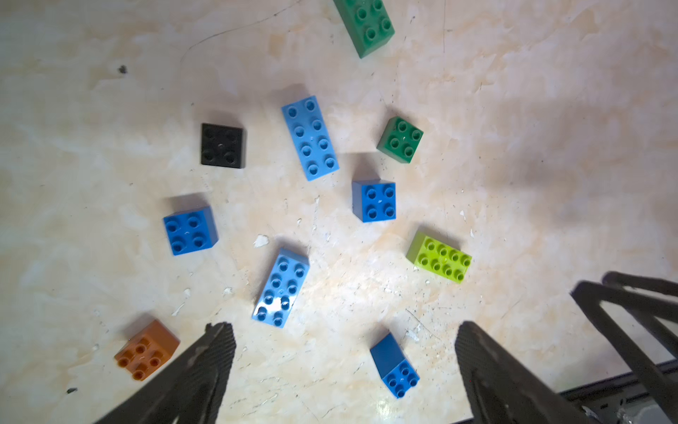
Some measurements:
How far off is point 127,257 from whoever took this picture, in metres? 0.21
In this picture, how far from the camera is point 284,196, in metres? 0.23
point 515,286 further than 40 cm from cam No
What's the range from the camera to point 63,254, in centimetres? 20
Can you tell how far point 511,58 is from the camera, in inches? 10
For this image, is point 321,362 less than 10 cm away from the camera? No
